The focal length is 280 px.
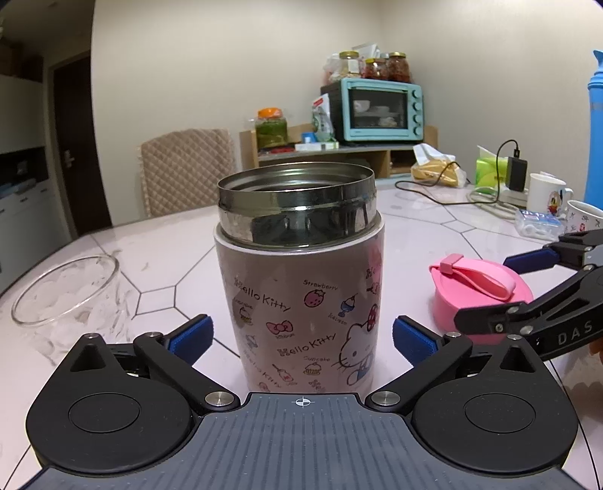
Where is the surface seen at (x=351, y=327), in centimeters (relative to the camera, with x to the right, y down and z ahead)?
(2.2, 3.5, 12.4)

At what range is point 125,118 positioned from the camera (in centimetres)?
103.3

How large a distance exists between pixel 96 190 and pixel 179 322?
110.54 inches

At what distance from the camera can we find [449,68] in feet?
3.079

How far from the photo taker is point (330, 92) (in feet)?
3.740

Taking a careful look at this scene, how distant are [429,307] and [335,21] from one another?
1.576 metres

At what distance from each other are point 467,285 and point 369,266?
0.131 m

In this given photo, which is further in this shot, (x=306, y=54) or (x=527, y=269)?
(x=306, y=54)

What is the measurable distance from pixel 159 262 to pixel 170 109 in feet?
3.573

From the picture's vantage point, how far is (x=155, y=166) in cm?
104.4

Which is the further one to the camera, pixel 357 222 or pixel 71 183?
pixel 71 183

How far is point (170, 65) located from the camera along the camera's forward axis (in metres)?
1.012

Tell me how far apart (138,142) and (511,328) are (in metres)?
1.432

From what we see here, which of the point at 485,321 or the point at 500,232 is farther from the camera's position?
the point at 500,232

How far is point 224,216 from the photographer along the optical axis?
0.116 meters

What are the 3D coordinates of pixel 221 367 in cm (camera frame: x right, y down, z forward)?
(-5.9, 8.5, 18.8)

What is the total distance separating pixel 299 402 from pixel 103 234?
615 millimetres

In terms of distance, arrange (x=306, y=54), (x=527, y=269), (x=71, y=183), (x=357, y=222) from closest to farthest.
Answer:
(x=357, y=222)
(x=527, y=269)
(x=306, y=54)
(x=71, y=183)

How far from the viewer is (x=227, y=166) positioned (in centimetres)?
116.8

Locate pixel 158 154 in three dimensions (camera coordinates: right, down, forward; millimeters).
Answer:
(-610, -406, 1036)

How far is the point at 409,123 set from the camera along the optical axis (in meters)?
1.187

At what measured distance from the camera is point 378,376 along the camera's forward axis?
17.2 centimetres

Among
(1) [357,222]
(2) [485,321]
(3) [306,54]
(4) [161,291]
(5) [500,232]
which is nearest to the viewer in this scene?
(1) [357,222]
